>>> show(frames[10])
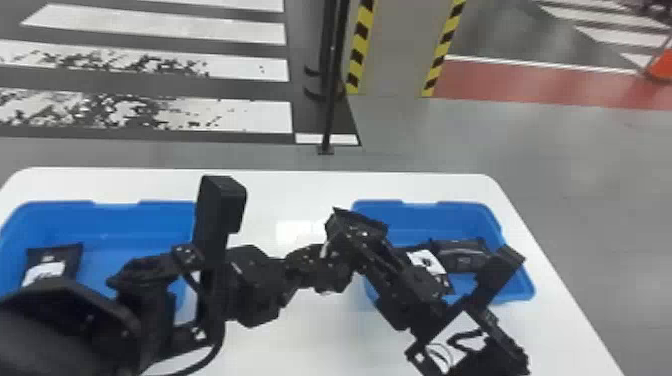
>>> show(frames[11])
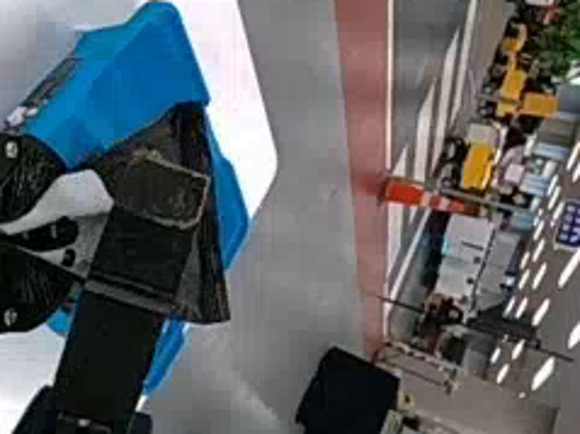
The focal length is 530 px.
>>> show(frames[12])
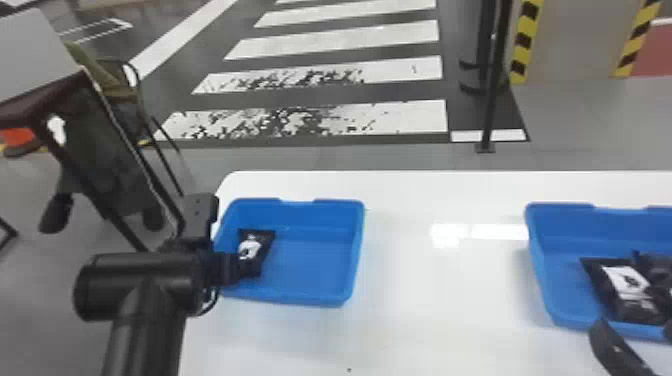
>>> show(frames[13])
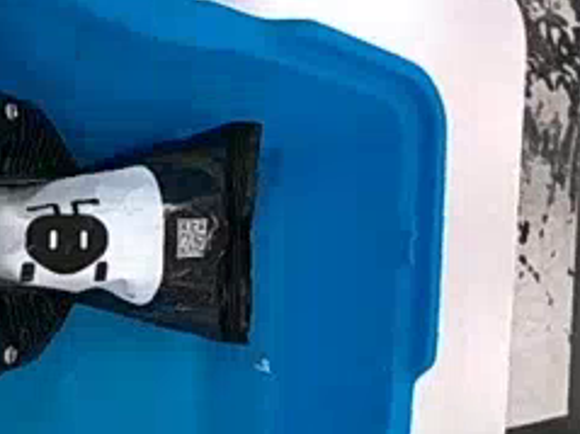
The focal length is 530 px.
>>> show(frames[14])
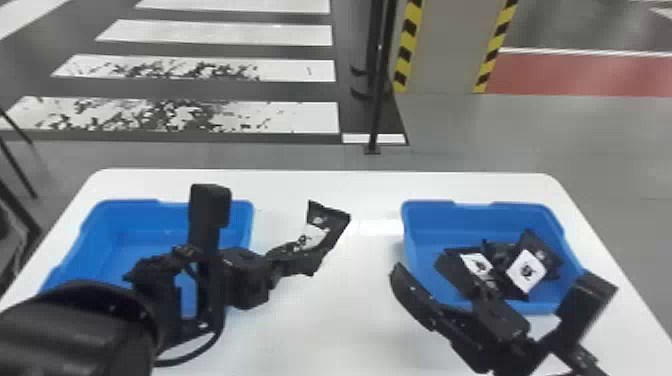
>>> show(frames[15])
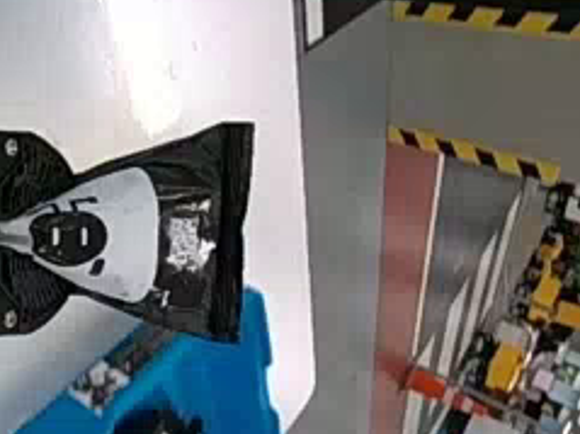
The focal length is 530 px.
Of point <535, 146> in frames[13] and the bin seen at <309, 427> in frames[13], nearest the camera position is the bin seen at <309, 427> in frames[13].
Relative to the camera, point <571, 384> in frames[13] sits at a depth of six feet.
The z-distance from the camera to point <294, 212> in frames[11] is eleven feet.
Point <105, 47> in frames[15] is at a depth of one foot.
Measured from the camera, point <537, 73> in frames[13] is six feet away.
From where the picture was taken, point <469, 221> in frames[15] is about sixteen feet away.
